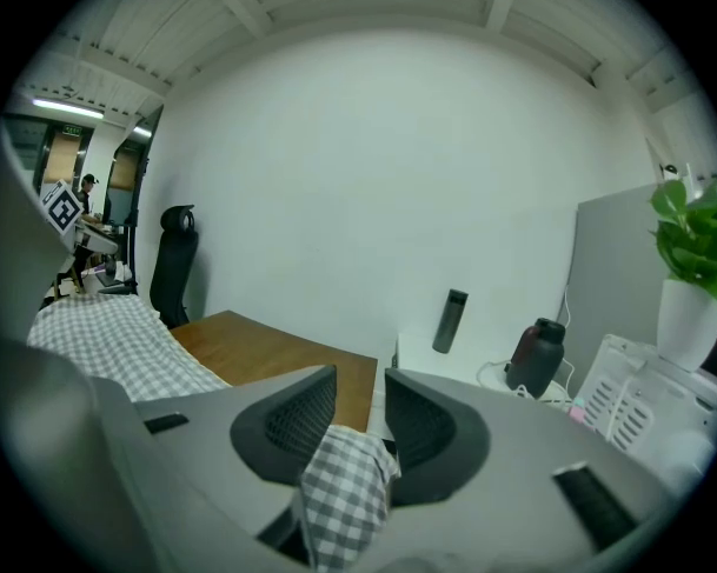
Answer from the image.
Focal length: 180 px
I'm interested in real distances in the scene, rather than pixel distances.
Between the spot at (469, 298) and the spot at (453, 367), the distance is 27.5 centimetres.
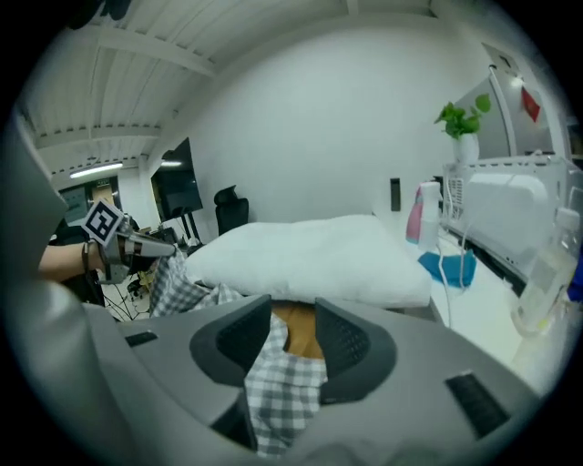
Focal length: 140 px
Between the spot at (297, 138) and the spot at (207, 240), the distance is 185.2 centimetres.
